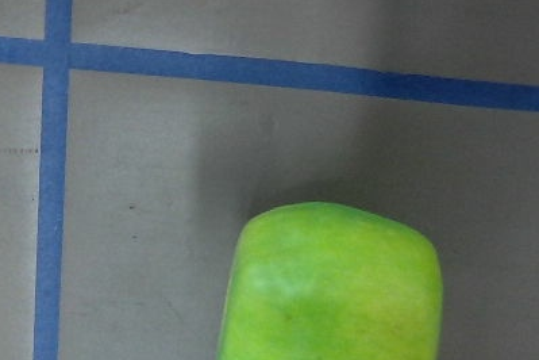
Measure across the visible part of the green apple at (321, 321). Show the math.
Real size: about 6.7 cm
Edges: (226, 306), (438, 341)
Size in the image = sqrt((438 - 226)^2 + (341 - 306)^2) = 215 px
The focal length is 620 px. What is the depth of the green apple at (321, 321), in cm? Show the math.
Depth = focal length * real size / size in the image = 620 * 6.7 / 215 = 19.3 cm
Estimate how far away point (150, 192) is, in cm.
24.6
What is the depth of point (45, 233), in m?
0.25
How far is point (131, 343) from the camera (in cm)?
25.7
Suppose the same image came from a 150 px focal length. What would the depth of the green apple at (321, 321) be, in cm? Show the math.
Depth = focal length * real size / size in the image = 150 * 6.7 / 215 = 4.7 cm
